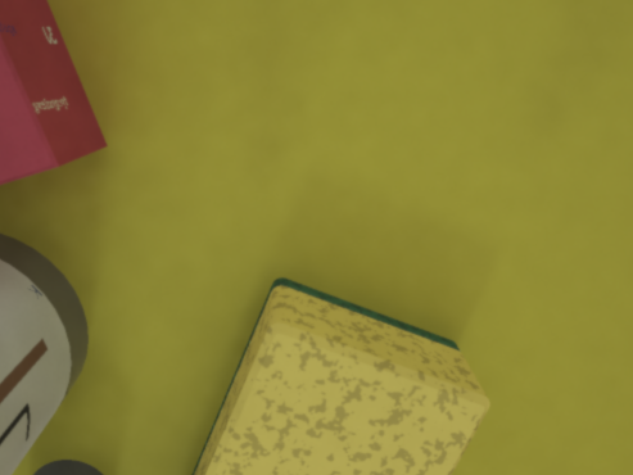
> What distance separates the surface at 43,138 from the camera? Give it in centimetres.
approximately 12.8cm
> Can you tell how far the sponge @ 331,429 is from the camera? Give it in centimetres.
approximately 15.3cm
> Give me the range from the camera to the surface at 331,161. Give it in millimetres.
approximately 168mm
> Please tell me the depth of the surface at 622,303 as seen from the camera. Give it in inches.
approximately 7.3in
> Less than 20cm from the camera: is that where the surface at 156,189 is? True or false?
true
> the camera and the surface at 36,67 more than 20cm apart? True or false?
false
